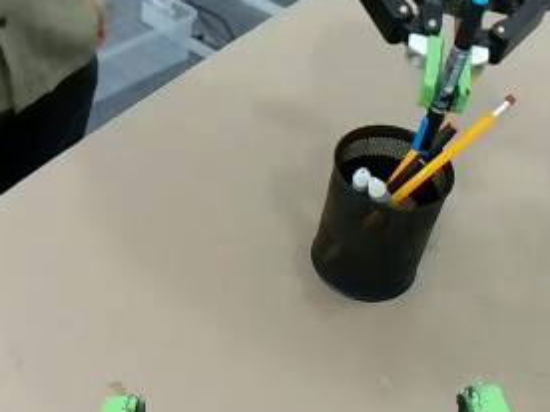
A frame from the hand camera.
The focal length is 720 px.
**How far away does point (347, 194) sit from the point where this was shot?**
Somewhere near 45.5 centimetres.

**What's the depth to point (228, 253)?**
Depth: 52.7 centimetres.

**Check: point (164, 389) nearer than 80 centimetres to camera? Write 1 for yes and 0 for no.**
1

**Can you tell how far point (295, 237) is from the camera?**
I'd say 54.5 centimetres.

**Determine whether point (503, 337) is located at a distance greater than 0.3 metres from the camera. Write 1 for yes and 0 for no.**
1

